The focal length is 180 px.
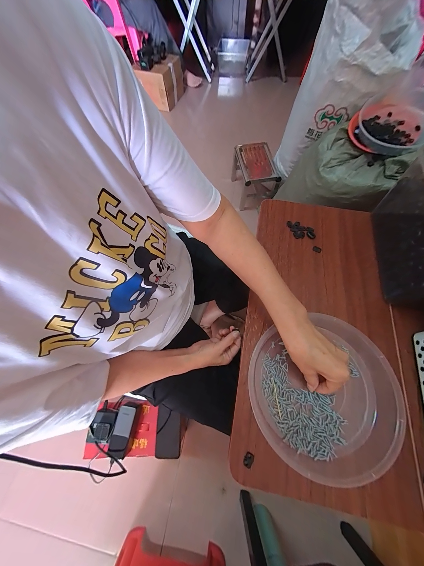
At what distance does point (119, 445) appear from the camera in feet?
1.81

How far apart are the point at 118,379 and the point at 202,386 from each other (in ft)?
0.59

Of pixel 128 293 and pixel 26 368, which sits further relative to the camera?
pixel 128 293

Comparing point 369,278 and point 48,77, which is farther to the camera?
point 369,278

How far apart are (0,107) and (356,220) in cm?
60.4

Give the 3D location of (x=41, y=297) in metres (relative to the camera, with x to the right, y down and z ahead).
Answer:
(-0.147, 0.013, 0.157)

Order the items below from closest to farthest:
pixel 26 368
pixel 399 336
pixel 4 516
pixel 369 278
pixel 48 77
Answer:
1. pixel 48 77
2. pixel 26 368
3. pixel 399 336
4. pixel 369 278
5. pixel 4 516

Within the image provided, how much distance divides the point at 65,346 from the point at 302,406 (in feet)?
1.18

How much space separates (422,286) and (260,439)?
367mm

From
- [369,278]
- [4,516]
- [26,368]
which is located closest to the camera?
[26,368]

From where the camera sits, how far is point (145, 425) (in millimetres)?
583

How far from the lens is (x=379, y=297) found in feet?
1.30

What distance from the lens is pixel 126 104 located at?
0.16 m

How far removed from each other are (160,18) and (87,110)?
2.32 m

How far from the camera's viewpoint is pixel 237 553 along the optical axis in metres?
0.61

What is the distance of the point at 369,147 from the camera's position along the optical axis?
0.58m

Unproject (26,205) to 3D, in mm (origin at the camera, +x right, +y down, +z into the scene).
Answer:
(-132, -55, 131)

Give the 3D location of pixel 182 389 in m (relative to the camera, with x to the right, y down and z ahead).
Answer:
(-0.067, 0.238, 0.410)

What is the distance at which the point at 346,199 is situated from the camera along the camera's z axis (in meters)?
0.61

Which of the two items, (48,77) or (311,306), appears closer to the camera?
(48,77)

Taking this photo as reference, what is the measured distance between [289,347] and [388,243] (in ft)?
1.20

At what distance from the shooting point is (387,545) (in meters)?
0.58

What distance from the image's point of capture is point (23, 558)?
1027 mm
